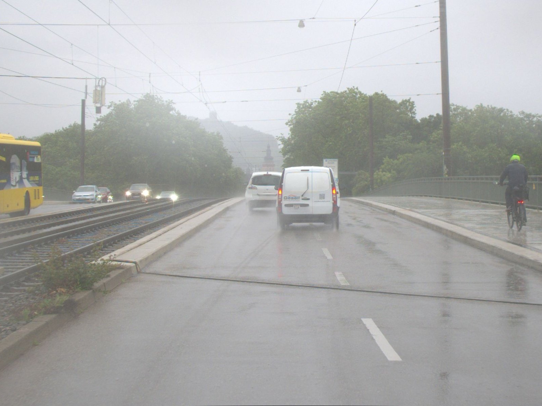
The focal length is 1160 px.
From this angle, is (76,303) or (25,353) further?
(76,303)

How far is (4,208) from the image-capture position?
41181 millimetres

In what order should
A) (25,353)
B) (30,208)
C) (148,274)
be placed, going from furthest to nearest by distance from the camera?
(30,208) > (148,274) > (25,353)

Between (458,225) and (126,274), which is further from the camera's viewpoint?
(458,225)

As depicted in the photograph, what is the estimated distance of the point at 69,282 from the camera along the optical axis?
14.2 m

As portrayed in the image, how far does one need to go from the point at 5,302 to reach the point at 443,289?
19.6 feet

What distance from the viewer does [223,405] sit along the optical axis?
26.6 ft

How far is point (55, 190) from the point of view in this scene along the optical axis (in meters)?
50.2

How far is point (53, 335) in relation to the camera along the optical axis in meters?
11.2

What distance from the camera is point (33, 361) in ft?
32.7

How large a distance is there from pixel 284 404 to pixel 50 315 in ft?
15.3

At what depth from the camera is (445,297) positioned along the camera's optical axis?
50.9 ft

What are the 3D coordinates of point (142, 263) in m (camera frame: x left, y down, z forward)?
(2.12, 0.99, 19.22)

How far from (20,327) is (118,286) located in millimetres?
4066

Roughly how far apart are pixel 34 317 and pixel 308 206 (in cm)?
2005

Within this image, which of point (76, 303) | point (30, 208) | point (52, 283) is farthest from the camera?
point (30, 208)

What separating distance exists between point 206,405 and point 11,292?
26.2ft

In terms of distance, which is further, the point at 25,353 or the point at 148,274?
the point at 148,274

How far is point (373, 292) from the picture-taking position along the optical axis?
16.0 metres

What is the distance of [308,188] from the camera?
31469mm

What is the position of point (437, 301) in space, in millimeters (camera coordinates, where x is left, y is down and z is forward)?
(-2190, 1285, 15222)

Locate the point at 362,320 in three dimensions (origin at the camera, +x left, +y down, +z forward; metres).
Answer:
(-1.03, 1.31, 12.98)

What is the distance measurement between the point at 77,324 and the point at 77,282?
2.01 meters
